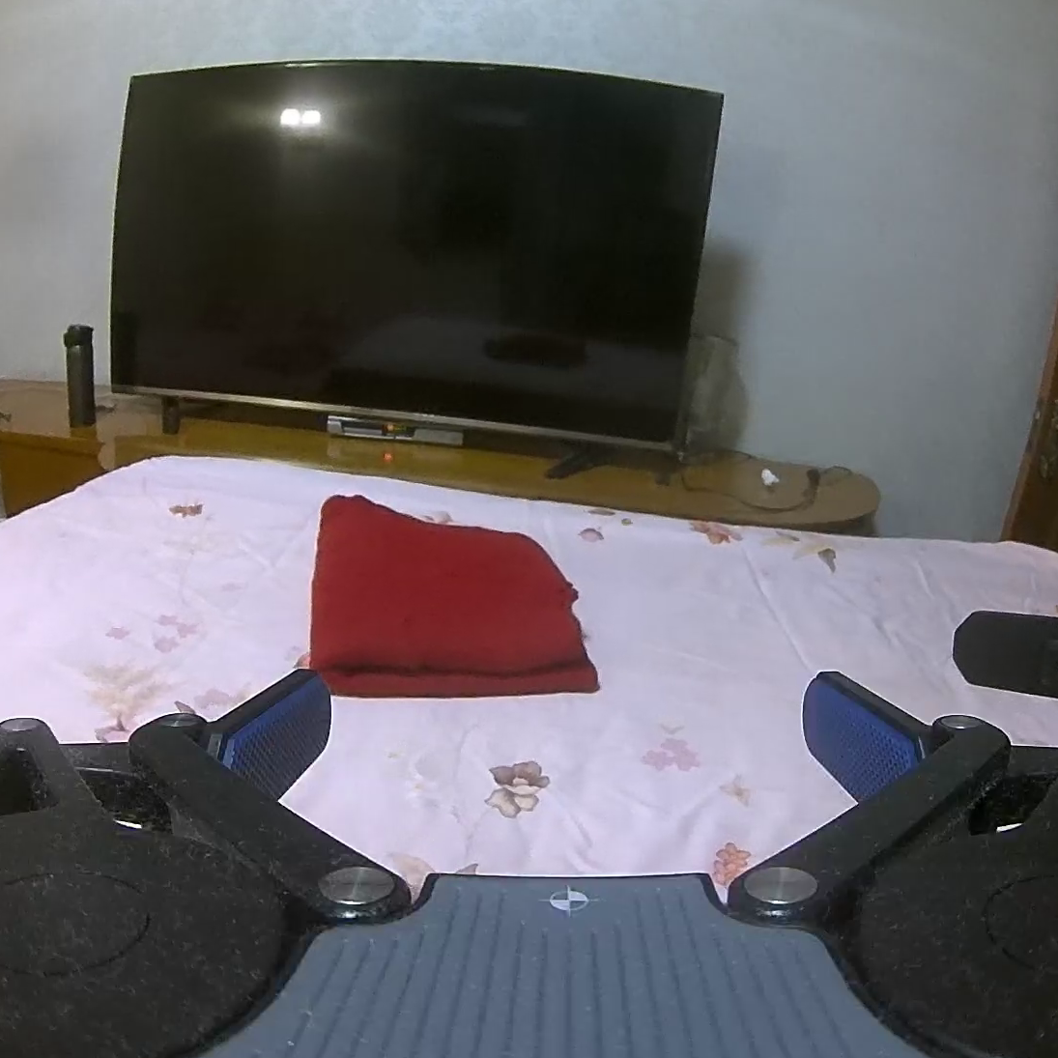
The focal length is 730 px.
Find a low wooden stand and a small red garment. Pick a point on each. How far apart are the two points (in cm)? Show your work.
Low wooden stand: pixel (45, 457), depth ≈ 120.8 cm
Small red garment: pixel (415, 605), depth ≈ 54.9 cm
Offset in the image plane ≈ 98.8 cm
Depth offset = 120.8 - 54.9 = 65.9 cm
Total distance = √(offset in the image plane² + depth offset²) = √(98.8² + 65.9²) = 118.8 cm
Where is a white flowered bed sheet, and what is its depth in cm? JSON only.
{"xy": [147, 592], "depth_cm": 54.3}
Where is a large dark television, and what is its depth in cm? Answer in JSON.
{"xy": [415, 243], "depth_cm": 124.5}
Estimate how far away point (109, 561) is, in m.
0.57
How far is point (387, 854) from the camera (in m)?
0.35
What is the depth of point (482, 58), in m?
1.35
